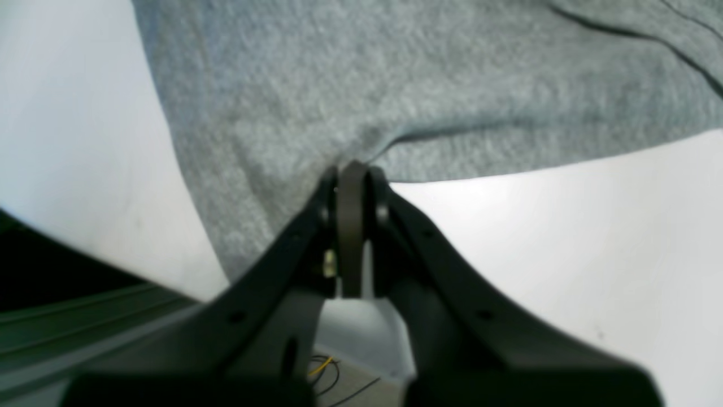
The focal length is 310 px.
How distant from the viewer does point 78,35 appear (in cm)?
15.2

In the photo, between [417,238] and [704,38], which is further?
[704,38]

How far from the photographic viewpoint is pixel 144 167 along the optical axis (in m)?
0.145

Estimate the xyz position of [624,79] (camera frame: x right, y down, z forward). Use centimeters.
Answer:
(10.7, -5.1, 12.6)

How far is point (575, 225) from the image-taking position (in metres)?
0.122

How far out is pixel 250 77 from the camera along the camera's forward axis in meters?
0.144

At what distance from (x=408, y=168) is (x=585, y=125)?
7.5 centimetres

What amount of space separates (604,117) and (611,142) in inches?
0.43

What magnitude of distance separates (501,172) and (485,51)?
0.181 ft

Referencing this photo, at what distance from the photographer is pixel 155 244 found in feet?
0.466

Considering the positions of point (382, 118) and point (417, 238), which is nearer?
point (417, 238)

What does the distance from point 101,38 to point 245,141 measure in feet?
0.304

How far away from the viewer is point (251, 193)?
5.53 inches

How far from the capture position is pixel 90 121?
14.9cm

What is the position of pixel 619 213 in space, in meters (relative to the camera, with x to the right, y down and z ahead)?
(0.101, 0.004, 0.121)

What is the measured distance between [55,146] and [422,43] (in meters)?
0.183

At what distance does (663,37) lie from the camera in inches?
4.89

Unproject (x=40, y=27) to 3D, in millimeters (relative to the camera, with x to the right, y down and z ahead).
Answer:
(-164, -90, 154)

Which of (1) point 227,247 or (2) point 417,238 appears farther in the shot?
(1) point 227,247

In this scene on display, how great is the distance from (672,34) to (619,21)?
2.0 centimetres

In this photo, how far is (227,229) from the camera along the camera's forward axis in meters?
0.139
